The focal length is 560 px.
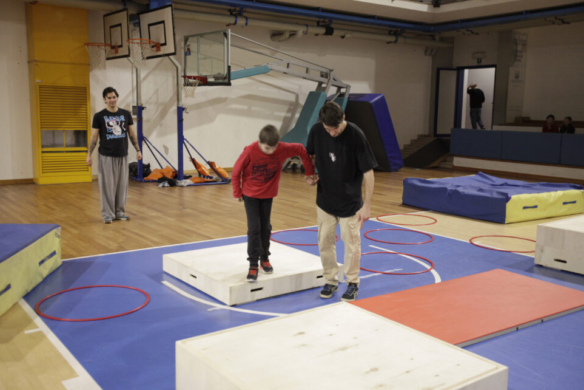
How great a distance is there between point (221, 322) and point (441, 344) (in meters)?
1.64

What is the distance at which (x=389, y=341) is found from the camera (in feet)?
9.21

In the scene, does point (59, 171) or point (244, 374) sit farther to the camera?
point (59, 171)

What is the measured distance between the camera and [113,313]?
13.2ft

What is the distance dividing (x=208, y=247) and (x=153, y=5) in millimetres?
6371

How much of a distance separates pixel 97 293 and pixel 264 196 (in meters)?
1.54

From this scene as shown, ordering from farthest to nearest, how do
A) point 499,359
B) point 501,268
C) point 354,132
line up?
point 501,268 > point 354,132 > point 499,359

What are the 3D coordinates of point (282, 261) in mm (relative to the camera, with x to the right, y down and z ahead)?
(-80, 583, 4914)

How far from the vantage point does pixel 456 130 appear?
14.7 meters

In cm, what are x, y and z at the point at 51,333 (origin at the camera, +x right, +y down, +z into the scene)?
(-156, 90, 364)

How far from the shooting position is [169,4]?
31.4 ft

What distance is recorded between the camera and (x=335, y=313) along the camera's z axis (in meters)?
3.15

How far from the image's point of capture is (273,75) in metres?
14.1

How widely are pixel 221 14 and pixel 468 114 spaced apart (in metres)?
10.3

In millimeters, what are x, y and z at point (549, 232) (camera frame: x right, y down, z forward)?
(2481, 360, 5418)

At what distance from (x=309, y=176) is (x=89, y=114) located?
793 cm

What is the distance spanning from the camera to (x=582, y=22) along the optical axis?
14992 mm

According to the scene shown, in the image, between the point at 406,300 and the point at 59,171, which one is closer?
the point at 406,300

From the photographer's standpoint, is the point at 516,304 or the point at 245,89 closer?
the point at 516,304

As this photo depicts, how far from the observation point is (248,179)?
4.31 metres

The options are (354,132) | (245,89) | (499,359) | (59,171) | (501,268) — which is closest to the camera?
(499,359)

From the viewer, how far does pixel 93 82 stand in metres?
11.3

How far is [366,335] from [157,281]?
2.45m
